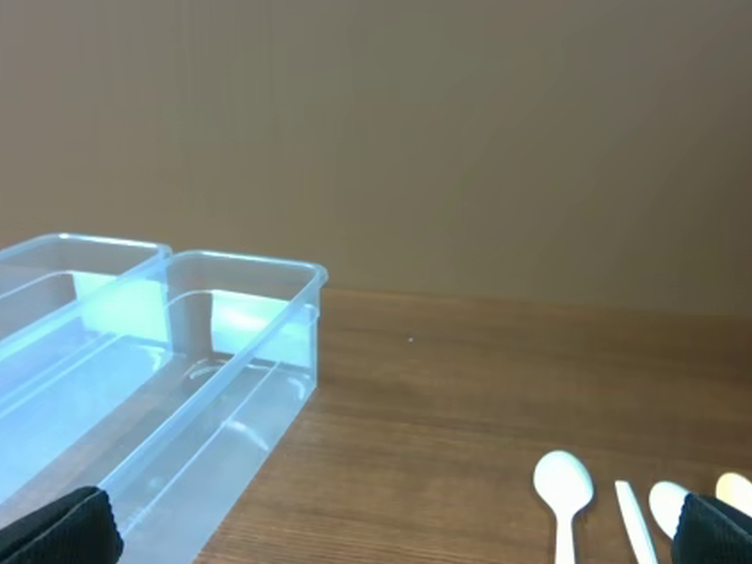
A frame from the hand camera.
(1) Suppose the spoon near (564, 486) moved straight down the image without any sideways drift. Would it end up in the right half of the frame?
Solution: yes
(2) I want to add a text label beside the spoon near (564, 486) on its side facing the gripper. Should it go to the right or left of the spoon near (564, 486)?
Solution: left
